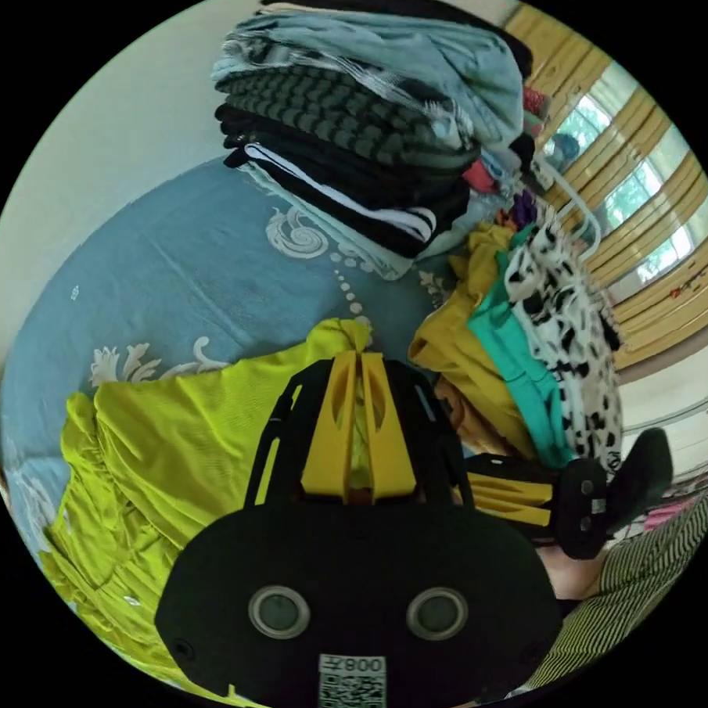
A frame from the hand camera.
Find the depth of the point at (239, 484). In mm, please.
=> Approximately 150 millimetres.
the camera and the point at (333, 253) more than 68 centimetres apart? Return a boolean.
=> false
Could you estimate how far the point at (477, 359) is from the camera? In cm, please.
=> That's 17.9 centimetres.
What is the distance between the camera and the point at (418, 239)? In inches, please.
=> About 9.1 inches.
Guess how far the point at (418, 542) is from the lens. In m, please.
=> 0.041 metres, roughly.
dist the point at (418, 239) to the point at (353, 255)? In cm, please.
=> The distance is about 8.9 centimetres.
